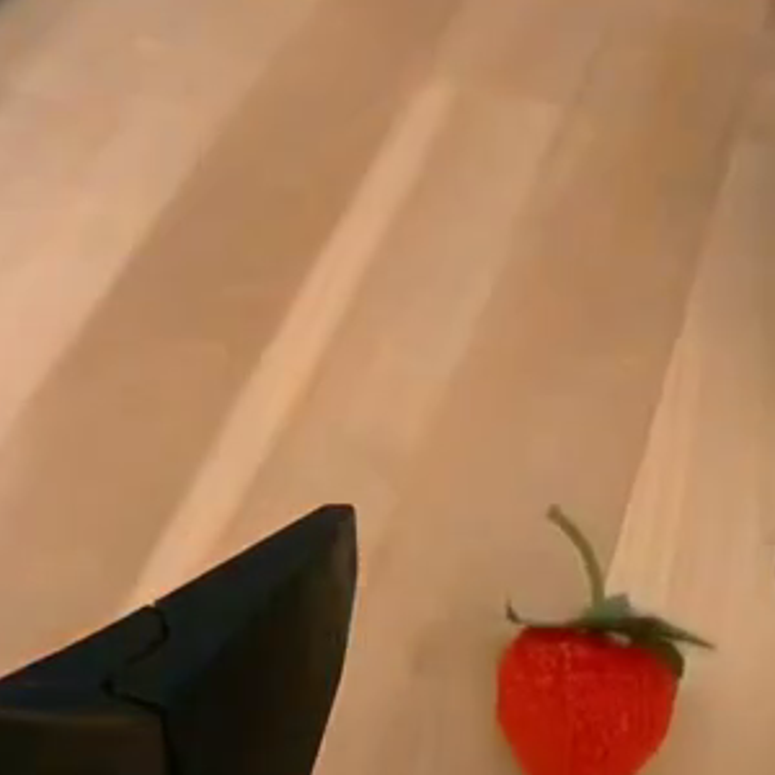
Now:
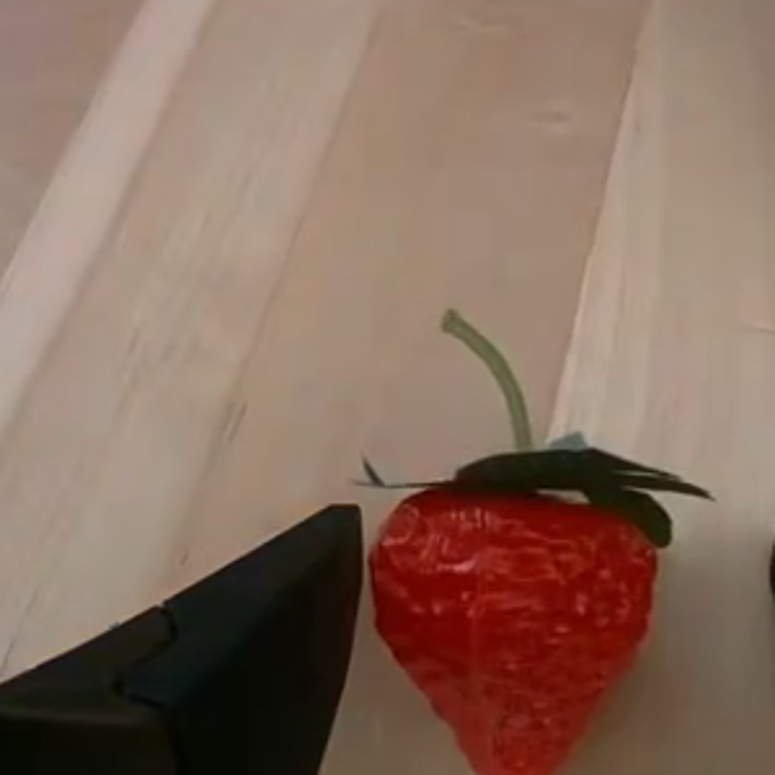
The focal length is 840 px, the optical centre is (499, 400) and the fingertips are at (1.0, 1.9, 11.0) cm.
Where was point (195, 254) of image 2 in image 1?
[359, 432]
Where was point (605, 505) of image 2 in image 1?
[644, 647]
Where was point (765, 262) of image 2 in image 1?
[758, 486]
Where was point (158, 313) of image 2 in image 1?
[334, 470]
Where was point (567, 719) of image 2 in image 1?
out of view
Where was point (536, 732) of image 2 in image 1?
out of view
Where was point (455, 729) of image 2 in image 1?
out of view
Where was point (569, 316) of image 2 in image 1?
[622, 508]
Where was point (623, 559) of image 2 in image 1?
[654, 685]
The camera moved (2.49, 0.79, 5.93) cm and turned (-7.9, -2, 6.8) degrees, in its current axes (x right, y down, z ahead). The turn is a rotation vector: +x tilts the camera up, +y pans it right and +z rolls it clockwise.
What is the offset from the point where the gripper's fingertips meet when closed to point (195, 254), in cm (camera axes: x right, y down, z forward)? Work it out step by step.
In image 1: (359, 432)
Lens distortion: small
With the camera's turn undone = (359, 432) rotated by (7.9, 2, -6.8) degrees = (386, 331)
Disparity in x = 386 - 195 = 191 px
Pixels from centre = 386 - 499 = -113 px
Depth = (focal length * move right - pixels from centre * move ahead) / disparity = (840 * 2.49 - (-113) * 5.93) / 191 = (2091.6 - (-670.09)) / 191 = 2761.69 / 191 = 14.5 cm
Right of the camera = (x - centre x) * depth / focal length = (195 - 499) * 14.5 / 840 = -5.2 cm
Down from the camera = (y - centre y) * depth / focal length = (254 - 400) * 14.5 / 840 = -2.5 cm
From the fingertips = (right, down, depth) - fingertips = (-5.2, -2.5, 14.5) - (1.0, 1.9, 11.0) = (-6.2, -4.4, 3.5) cm
Is that point where the fingertips would close? no
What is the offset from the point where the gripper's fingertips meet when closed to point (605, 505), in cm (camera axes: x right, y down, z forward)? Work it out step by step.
In image 1: (644, 647)
Lens distortion: small
With the camera's turn undone = (644, 647) rotated by (7.9, 2, -6.8) degrees = (691, 507)
Disparity in x = 691 - 605 = 86 px
Pixels from centre = 691 - 499 = 192 px
Depth = (focal length * move right - pixels from centre * move ahead) / disparity = (840 * 2.49 - 192 * 5.93) / 86 = (2091.6 - 1138.56) / 86 = 953.04 / 86 = 11.1 cm
Right of the camera = (x - centre x) * depth / focal length = (605 - 499) * 11.1 / 840 = 1.4 cm
Down from the camera = (y - centre y) * depth / focal length = (505 - 400) * 11.1 / 840 = 1.4 cm
From the fingertips = (right, down, depth) - fingertips = (1.4, 1.4, 11.1) - (1.0, 1.9, 11.0) = (0.4, -0.5, 0.1) cm
Is that point where the fingertips would close? yes
